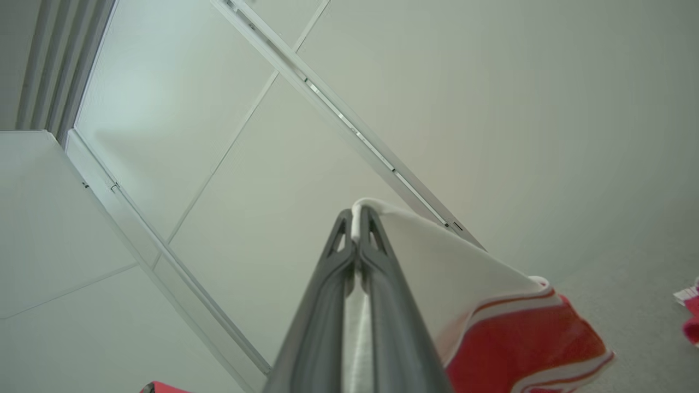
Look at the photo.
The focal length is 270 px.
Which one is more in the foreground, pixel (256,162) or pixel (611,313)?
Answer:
Pixel (611,313).
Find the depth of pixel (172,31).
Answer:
977 millimetres.
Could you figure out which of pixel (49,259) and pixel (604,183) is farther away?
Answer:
Pixel (49,259).
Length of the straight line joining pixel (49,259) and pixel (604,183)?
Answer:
1684 millimetres.
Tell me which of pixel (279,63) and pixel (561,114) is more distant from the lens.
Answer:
Pixel (279,63).
